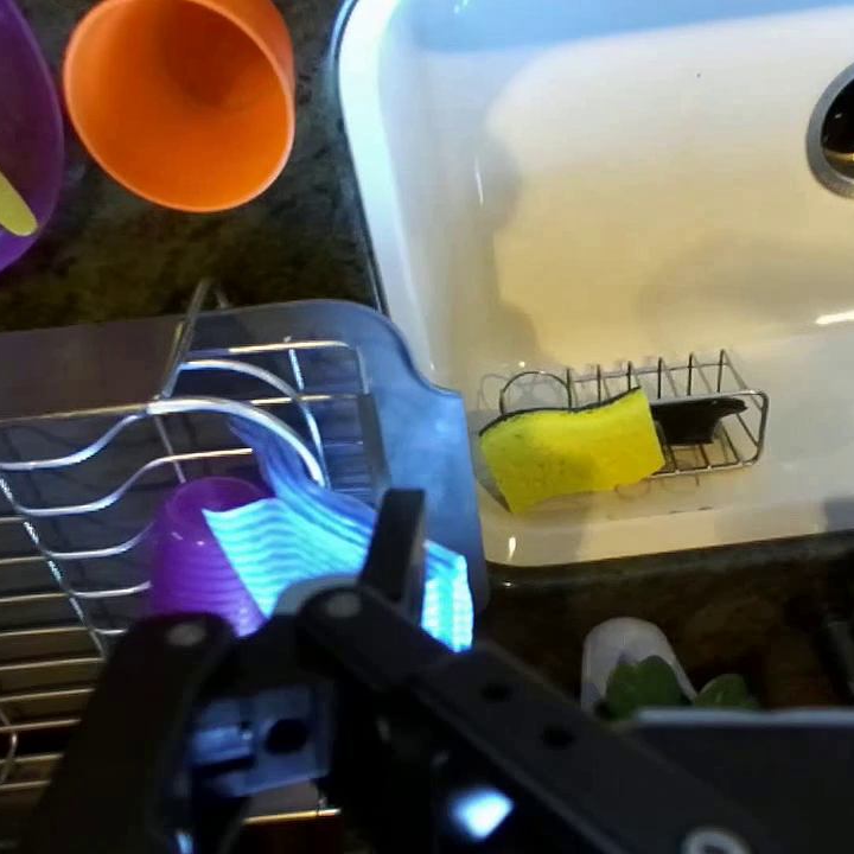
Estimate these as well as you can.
If a bug swapped left and right in a detector, which object would it wrongly call the right one, the blue dishcloth or the yellow sponge?
Answer:
the blue dishcloth
If you widened the canvas to add room next to the yellow sponge on the side away from the purple cup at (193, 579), which edge would you extend, left or right?
Answer:
right
